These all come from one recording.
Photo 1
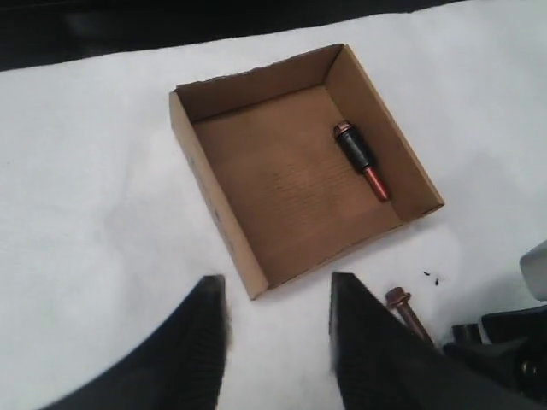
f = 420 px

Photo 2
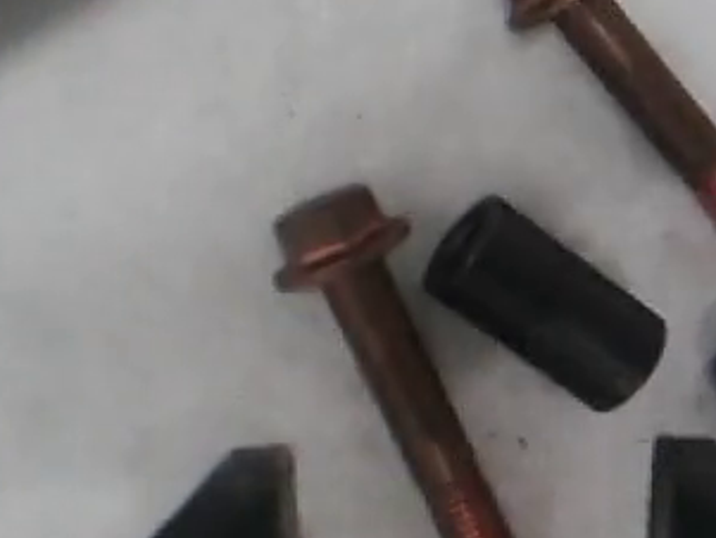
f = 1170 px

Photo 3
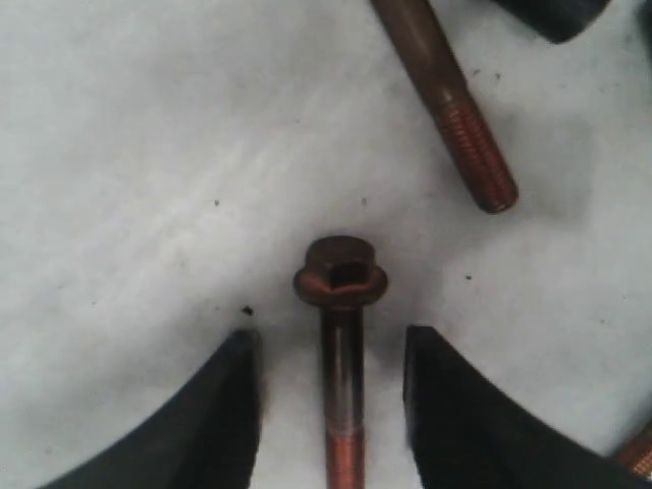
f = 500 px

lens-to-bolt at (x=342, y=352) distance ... 11.0cm
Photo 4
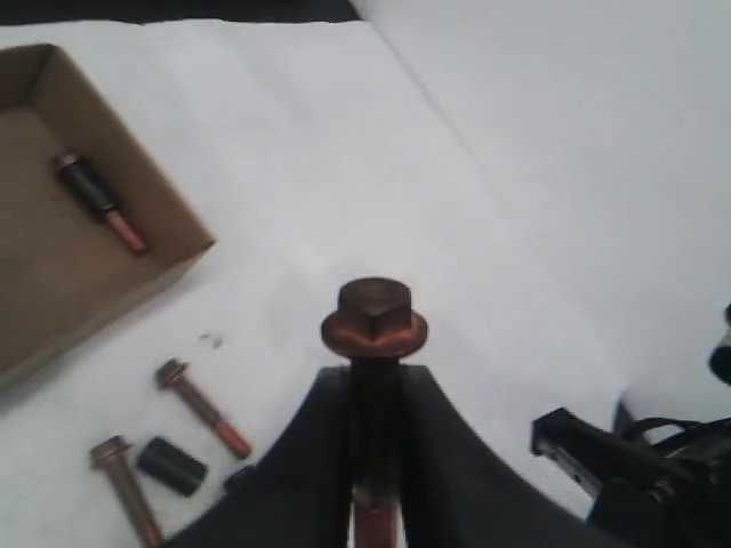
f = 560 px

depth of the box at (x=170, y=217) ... 37.8cm
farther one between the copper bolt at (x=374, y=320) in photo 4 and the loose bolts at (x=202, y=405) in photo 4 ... the loose bolts
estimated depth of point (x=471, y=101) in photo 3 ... 10.4cm
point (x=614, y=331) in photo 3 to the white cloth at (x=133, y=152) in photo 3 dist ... 12.6cm
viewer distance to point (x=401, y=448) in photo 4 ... 9.9cm
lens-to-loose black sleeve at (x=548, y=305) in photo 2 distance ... 16.9cm
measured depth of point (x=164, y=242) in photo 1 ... 30.3cm
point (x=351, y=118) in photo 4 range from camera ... 71.1cm
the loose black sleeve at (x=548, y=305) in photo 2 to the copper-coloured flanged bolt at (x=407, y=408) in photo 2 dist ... 2.5cm
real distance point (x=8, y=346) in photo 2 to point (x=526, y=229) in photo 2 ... 7.3cm
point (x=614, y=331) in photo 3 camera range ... 13.3cm
